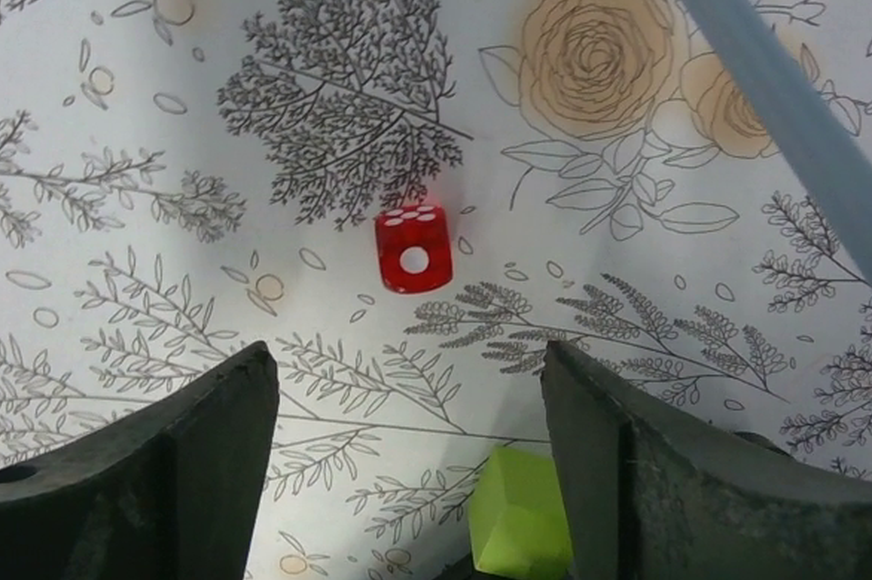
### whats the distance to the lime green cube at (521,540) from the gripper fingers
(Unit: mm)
About 67 mm straight-line.

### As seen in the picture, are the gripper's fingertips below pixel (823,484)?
No.

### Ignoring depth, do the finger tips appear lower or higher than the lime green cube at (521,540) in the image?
The finger tips are higher in the image.

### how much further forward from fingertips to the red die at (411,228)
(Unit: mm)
Approx. 22 mm.

